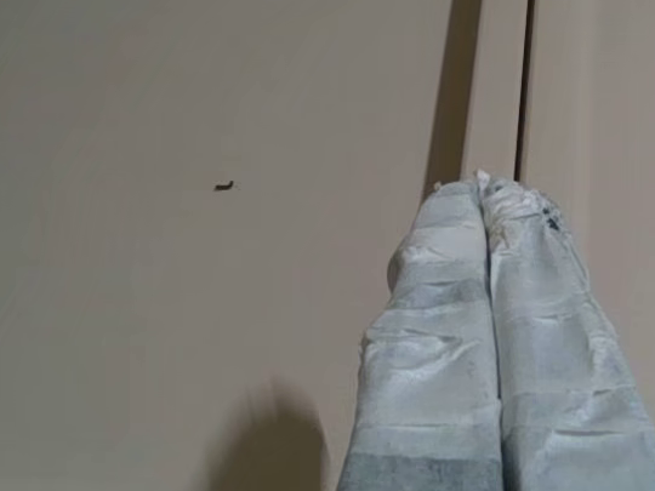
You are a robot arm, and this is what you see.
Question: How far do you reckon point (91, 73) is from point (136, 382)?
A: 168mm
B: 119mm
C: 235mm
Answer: B

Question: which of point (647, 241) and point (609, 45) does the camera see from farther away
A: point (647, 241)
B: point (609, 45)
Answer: B

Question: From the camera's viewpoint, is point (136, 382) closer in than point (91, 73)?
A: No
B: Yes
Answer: B

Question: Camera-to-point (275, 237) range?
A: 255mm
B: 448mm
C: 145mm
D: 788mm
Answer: A

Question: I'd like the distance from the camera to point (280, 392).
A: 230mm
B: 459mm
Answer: A

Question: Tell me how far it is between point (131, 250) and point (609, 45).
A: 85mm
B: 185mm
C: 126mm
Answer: B

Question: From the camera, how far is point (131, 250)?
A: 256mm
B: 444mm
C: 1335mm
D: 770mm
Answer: A

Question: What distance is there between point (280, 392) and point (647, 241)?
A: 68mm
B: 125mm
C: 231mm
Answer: B

